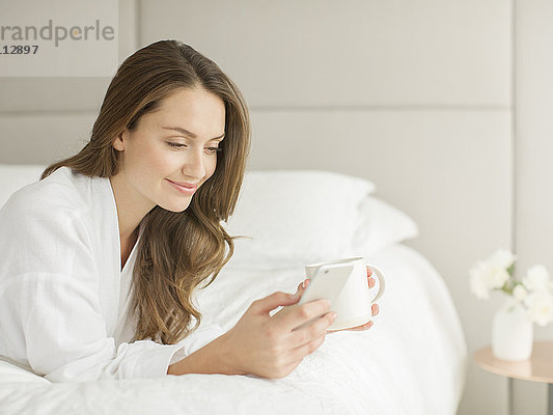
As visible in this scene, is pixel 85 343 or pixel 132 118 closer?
pixel 85 343

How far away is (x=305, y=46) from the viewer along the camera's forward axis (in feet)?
7.40

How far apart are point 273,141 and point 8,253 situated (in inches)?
57.3

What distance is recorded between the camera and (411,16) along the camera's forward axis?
2243 millimetres

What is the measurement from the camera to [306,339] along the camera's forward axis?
85 centimetres

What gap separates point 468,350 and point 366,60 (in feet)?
3.54

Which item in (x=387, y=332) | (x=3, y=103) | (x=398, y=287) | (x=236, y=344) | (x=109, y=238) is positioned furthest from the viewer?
(x=3, y=103)

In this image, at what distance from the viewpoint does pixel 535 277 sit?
1915 millimetres

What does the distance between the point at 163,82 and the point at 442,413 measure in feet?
3.17

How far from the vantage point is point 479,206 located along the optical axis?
2258mm

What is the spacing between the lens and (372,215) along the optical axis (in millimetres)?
2080

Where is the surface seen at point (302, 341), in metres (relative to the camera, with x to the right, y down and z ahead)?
(0.03, 0.17, 0.85)

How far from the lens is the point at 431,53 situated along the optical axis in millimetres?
2253

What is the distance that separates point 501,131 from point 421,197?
0.35m

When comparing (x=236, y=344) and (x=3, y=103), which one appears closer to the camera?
(x=236, y=344)

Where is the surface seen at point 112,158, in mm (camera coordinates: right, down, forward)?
(-279, -84, 1109)

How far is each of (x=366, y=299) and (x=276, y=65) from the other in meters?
1.46

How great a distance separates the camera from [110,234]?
1060 mm

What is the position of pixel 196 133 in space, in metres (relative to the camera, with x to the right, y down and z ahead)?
(-0.13, -0.12, 1.07)

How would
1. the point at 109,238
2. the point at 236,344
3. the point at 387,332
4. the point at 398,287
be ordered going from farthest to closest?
the point at 398,287
the point at 387,332
the point at 109,238
the point at 236,344

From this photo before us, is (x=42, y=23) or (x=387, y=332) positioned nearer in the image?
(x=387, y=332)

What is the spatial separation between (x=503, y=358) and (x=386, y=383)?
90 centimetres

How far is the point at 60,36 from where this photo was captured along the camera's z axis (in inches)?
70.6
